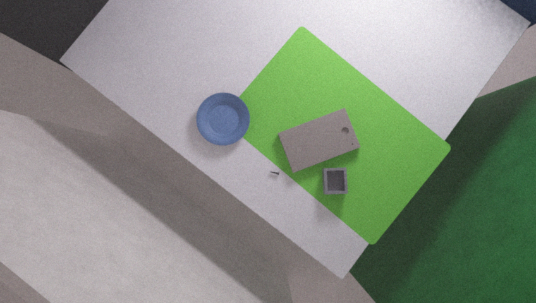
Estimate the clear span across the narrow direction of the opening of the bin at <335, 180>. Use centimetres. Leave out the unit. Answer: 5.0
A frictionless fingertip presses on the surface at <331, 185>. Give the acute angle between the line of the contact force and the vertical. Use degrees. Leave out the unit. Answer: 0
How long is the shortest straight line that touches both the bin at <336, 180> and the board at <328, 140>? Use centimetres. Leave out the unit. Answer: 1.9
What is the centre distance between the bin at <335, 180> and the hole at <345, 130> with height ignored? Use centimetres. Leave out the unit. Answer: 15.4
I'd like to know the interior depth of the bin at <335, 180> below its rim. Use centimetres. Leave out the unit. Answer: 2.5
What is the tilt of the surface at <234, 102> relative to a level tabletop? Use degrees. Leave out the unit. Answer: 26
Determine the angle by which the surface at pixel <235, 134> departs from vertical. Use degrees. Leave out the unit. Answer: 65
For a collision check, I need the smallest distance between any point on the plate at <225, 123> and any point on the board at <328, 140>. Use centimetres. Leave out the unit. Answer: 9.0
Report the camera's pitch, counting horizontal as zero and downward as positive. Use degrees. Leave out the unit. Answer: 86
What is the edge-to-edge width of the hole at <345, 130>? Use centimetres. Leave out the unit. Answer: 2.3
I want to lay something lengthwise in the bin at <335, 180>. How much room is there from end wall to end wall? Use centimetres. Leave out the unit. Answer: 6.0
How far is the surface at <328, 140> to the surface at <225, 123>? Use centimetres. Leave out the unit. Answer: 31.7
